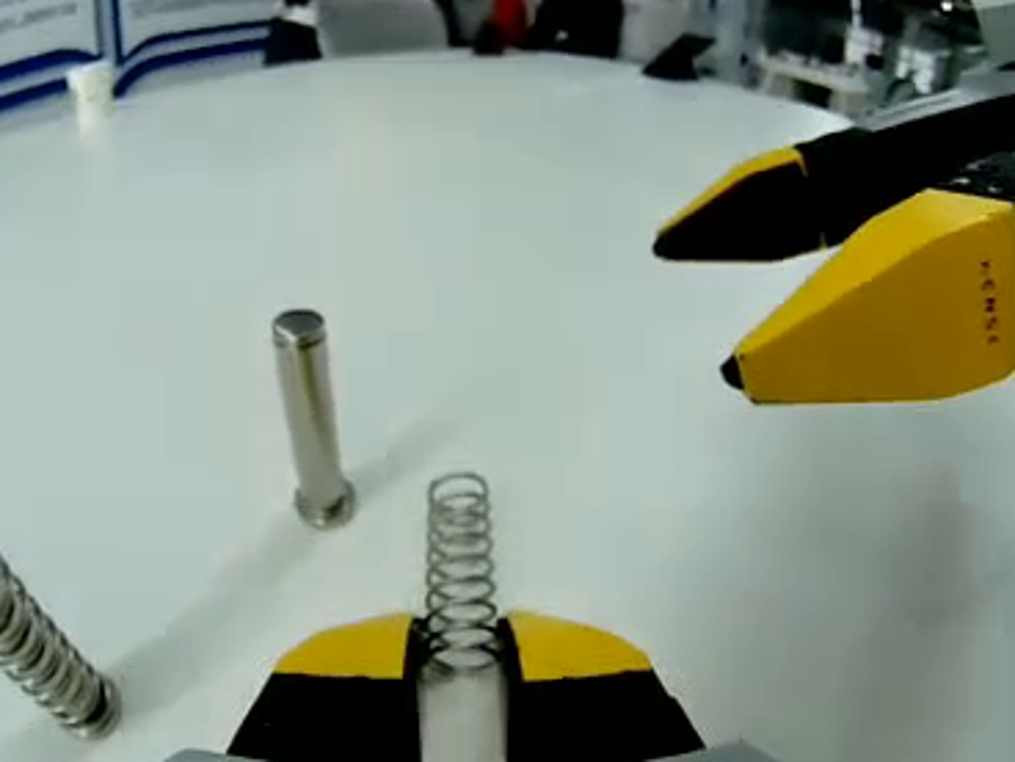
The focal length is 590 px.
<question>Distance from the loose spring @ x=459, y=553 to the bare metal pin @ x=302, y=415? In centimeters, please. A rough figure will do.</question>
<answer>Approximately 5 cm</answer>
